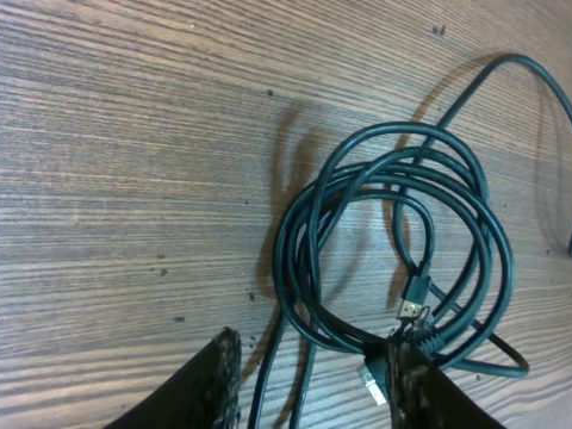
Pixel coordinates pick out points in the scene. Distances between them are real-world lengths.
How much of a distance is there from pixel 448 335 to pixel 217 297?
0.115 metres

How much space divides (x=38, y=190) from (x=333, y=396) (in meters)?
0.197

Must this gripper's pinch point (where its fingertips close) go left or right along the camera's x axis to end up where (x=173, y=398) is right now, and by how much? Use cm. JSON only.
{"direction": "left", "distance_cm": 2.5}

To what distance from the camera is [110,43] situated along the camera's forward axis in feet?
0.494

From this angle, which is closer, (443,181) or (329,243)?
(443,181)

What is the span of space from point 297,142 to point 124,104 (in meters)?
0.080

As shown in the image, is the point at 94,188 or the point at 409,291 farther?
the point at 409,291

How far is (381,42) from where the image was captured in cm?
21.1

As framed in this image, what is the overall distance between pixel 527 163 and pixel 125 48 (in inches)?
12.01

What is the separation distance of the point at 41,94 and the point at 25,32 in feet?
0.066

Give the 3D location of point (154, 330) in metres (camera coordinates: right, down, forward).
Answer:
(-0.059, 0.052, 0.179)

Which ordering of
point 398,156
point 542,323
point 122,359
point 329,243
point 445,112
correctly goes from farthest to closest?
point 542,323
point 445,112
point 329,243
point 398,156
point 122,359

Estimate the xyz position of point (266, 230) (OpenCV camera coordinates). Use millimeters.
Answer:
(-9, 8, 197)

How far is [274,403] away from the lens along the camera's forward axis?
0.221 meters

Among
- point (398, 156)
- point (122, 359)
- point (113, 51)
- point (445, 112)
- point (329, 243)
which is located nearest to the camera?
point (113, 51)

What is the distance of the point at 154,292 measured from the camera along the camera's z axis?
0.578ft

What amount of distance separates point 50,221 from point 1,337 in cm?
4.7

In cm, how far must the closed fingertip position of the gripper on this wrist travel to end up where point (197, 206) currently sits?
10.2

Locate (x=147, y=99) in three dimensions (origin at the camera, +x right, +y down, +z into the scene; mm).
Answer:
(-55, -46, 160)

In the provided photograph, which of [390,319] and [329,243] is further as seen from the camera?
[390,319]

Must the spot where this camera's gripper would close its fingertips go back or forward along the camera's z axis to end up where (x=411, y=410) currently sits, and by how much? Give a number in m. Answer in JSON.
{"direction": "back", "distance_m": 0.022}

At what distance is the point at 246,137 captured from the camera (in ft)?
0.601

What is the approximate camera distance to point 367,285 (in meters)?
0.240

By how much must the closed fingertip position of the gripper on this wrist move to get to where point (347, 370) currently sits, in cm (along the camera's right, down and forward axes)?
(3.2, 6.6, 15.0)

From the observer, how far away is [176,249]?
0.581 ft

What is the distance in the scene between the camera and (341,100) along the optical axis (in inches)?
8.08

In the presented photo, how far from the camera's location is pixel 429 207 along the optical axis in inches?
10.06
